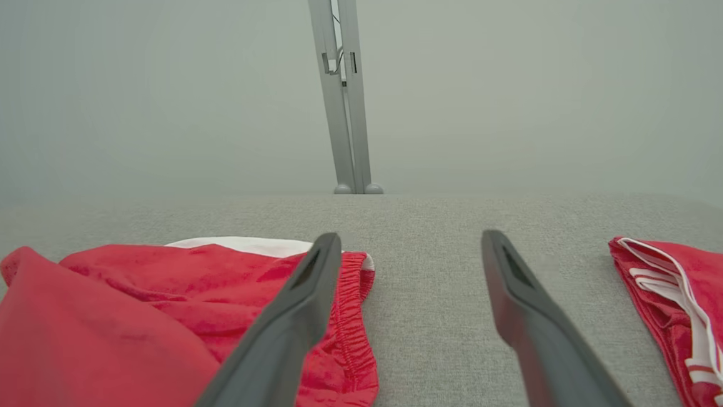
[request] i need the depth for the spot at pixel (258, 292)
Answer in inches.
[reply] Its depth is about 10.9 in.
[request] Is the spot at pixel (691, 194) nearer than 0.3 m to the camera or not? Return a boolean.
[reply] false
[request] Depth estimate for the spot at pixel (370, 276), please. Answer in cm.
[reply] Looks like 28.2 cm.
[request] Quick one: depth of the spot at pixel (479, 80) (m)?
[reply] Estimated at 0.626 m.
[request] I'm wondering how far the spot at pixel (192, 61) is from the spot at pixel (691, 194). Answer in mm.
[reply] I'd say 1031 mm.
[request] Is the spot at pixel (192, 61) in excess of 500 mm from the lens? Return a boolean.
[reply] true
